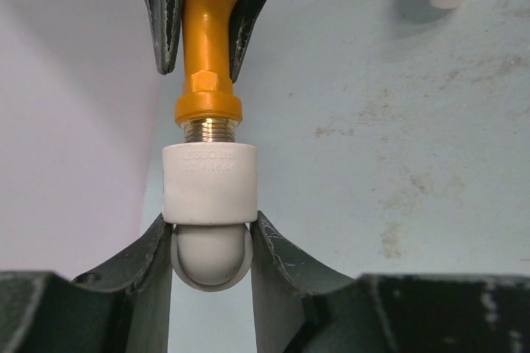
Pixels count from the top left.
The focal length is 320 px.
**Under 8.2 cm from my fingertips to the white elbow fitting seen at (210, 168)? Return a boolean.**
True

